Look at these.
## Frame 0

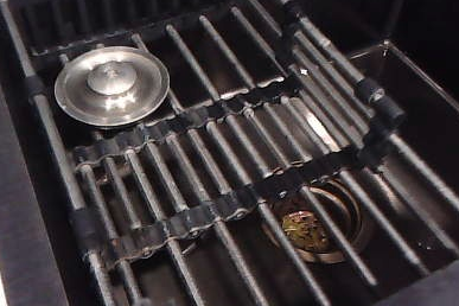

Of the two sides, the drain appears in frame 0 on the right.
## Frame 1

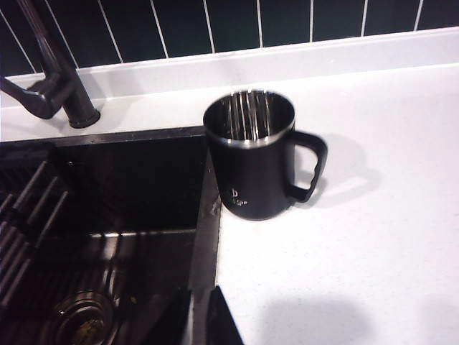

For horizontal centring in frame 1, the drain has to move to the right.
